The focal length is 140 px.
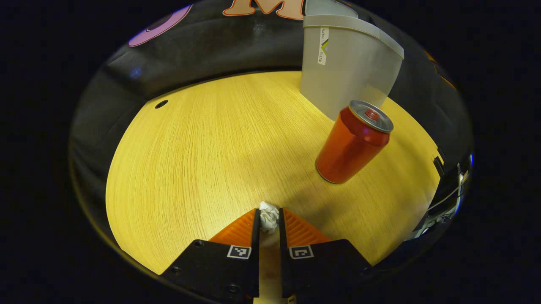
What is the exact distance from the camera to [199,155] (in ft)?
0.65

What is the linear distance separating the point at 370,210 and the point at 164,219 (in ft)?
0.98

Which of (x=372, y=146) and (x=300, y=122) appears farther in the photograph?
(x=300, y=122)

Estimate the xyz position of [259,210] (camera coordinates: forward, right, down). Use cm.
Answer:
(13.9, -1.2, 7.0)

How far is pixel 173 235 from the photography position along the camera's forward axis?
0.11 metres

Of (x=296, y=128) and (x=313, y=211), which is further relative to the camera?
(x=296, y=128)

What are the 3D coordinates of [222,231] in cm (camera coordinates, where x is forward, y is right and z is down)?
(9.2, -4.0, 7.2)

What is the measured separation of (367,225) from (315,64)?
354mm

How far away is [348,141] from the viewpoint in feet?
0.37

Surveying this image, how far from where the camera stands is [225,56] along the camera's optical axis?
1.078ft

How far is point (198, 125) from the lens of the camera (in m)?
0.25

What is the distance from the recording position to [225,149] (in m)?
0.21

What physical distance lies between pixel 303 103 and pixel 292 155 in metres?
0.18

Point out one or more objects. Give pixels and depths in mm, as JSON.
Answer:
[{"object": "bench", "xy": [203, 160], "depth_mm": 194}, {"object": "garbage bin", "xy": [347, 71], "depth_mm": 165}, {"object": "pop can", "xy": [353, 144], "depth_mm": 110}, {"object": "crumpled paper", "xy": [269, 215], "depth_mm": 132}]

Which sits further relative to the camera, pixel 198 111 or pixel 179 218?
pixel 198 111

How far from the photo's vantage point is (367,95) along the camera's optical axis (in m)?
0.20

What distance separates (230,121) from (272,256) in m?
0.26

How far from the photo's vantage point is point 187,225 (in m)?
0.13
